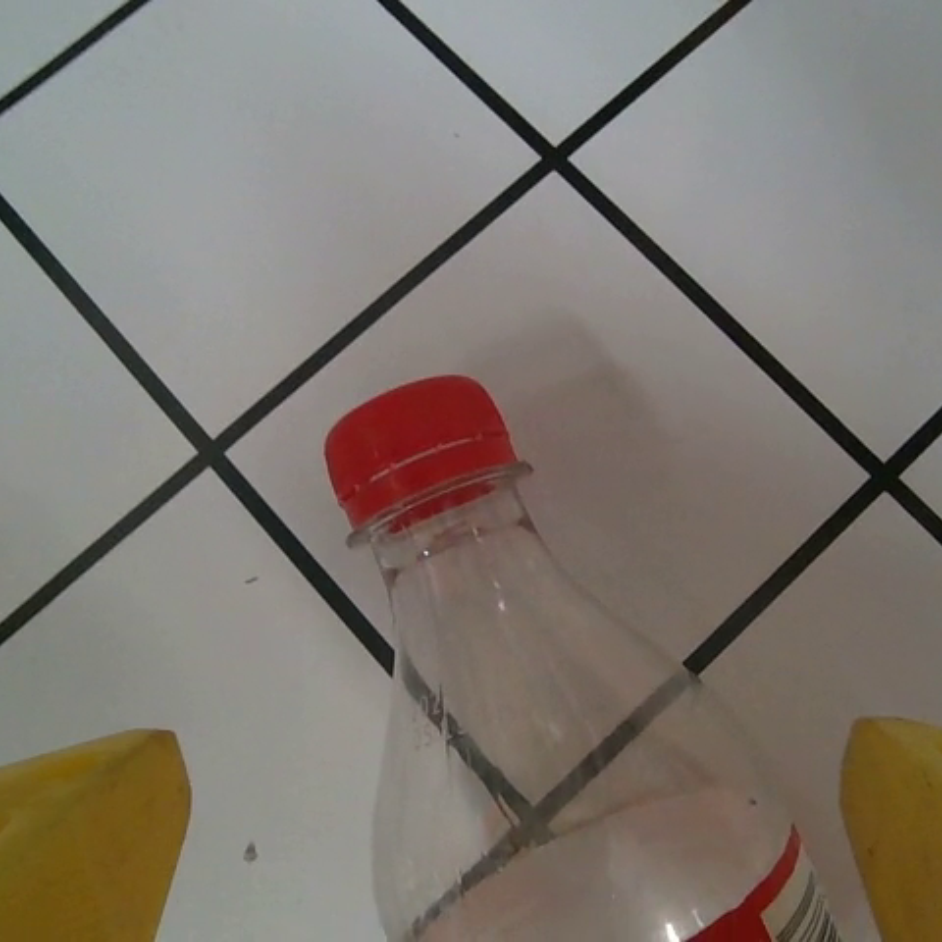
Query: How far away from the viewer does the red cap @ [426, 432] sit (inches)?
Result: I'd say 4.8 in.
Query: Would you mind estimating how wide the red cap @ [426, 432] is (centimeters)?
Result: I'd say 1.7 cm.
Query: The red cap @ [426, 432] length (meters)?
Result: Maybe 0.030 m.
